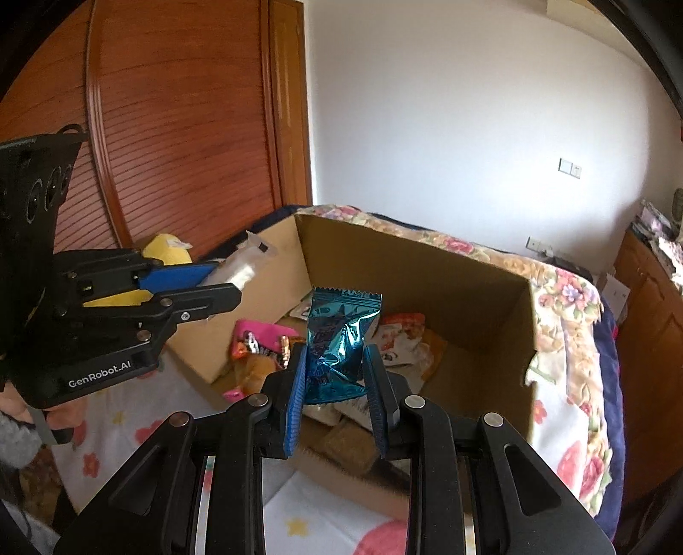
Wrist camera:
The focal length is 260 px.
Prompt: Say whether the point at (503, 118) is located less than 30 inches from the camera that shot this. True or false?
Response: false

Prompt: Given the point at (297, 353) and the point at (264, 454), return the one closer to the camera.
Response: the point at (264, 454)

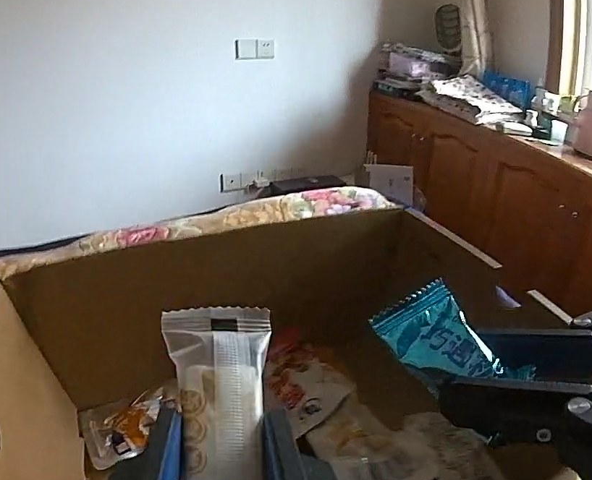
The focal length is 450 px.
Prompt: Say whether the point at (142, 288) is located less than 7.7 inches from the camera that shot this. True or false?
Response: false

Prompt: Given the point at (46, 230) and the point at (355, 437), return the one closer to the camera.
Response: the point at (355, 437)

